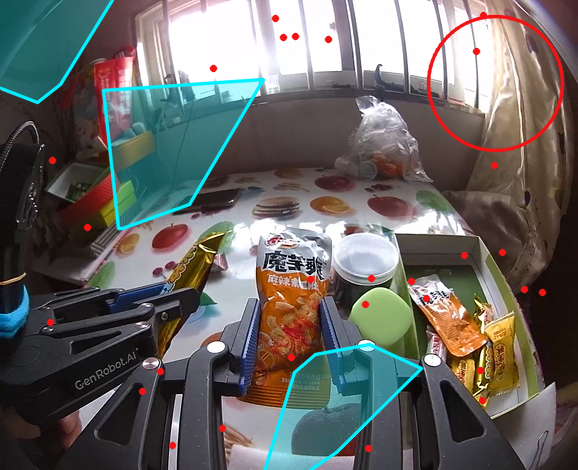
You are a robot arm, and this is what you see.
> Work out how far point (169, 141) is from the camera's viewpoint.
23.5 inches.
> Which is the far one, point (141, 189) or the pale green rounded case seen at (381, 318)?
Point (141, 189).
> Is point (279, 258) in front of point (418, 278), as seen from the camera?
Yes.
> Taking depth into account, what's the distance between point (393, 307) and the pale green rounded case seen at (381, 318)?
0.6 inches.
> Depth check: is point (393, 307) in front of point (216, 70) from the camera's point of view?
Yes.
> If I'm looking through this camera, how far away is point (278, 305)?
4.6 inches.
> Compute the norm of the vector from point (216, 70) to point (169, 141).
10.9 inches.
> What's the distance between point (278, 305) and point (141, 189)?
27.8 inches.
